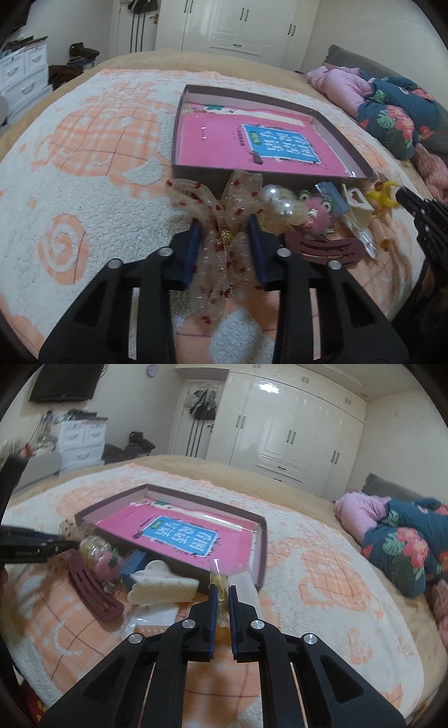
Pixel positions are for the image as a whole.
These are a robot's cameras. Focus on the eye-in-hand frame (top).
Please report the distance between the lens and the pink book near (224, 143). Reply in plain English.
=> Seen from the camera, the pink book near (224, 143) lies at a depth of 226 mm.
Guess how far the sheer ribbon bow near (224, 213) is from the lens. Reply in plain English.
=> In camera coordinates, the sheer ribbon bow near (224, 213) has a depth of 111 mm.
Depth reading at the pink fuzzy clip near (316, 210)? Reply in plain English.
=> From the lens, the pink fuzzy clip near (316, 210) is about 133 mm away.
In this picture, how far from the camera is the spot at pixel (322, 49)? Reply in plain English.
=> From where the picture was taken, the spot at pixel (322, 49) is about 1731 mm away.
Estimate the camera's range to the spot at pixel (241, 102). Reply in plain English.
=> The spot at pixel (241, 102) appears at a camera distance of 317 mm.
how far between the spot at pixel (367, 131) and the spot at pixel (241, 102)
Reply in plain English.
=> Between the spot at pixel (367, 131) and the spot at pixel (241, 102), the distance is 651 mm.
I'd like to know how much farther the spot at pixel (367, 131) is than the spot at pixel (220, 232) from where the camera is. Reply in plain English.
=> Relative to the spot at pixel (220, 232), the spot at pixel (367, 131) is further back by 440 mm.
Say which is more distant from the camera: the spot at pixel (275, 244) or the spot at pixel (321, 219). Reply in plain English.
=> Depth comparison of the spot at pixel (275, 244) and the spot at pixel (321, 219): the farther is the spot at pixel (321, 219).
